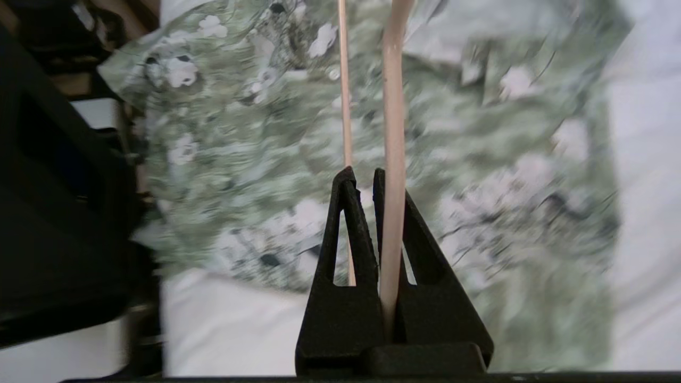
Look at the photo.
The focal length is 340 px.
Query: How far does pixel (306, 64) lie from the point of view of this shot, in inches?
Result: 16.5 in
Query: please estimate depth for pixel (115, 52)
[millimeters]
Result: 520 mm
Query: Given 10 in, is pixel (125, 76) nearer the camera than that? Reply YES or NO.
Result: NO
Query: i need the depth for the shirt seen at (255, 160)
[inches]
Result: 15.2 in
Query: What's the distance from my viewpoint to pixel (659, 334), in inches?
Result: 9.2 in
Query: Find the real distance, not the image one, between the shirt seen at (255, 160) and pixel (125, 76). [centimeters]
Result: 26.9 cm
